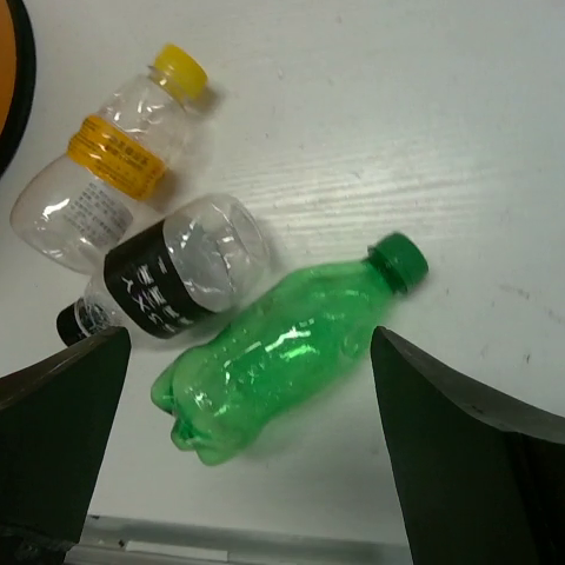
length (the yellow-capped bottle located at [78, 206]): 14.3 cm
